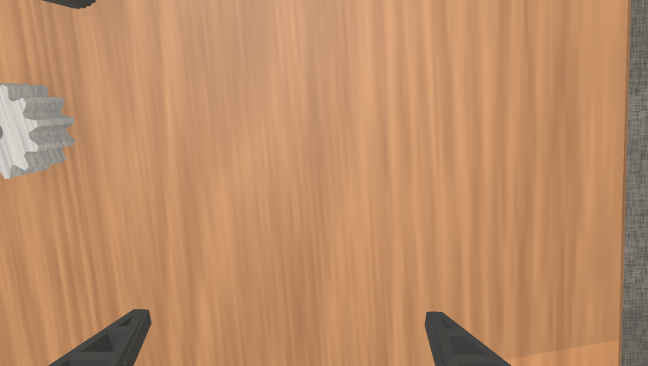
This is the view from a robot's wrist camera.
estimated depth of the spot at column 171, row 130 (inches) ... 8
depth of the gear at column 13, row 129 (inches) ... 7
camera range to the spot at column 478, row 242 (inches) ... 7
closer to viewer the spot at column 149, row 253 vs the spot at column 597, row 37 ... spot at column 597, row 37
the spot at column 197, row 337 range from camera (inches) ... 8
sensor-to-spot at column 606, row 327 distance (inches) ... 7
